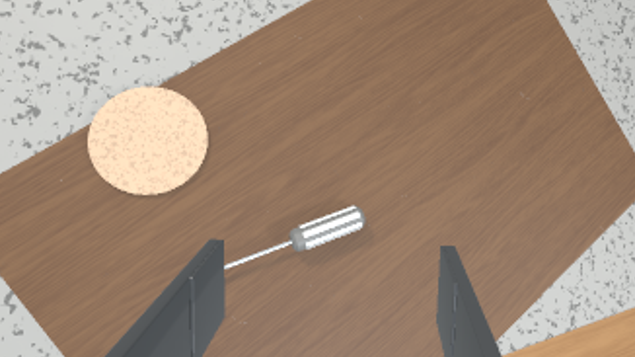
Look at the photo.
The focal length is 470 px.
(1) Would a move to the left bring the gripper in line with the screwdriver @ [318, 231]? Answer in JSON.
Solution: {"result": true}
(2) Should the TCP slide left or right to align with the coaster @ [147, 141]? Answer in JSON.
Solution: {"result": "left"}
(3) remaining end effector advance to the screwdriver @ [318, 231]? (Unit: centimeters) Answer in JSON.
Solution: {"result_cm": 26}
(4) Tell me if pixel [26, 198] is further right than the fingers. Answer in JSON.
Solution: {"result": false}
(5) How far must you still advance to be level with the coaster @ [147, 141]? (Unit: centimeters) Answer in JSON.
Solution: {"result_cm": 25}
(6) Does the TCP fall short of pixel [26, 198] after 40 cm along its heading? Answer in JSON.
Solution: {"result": false}
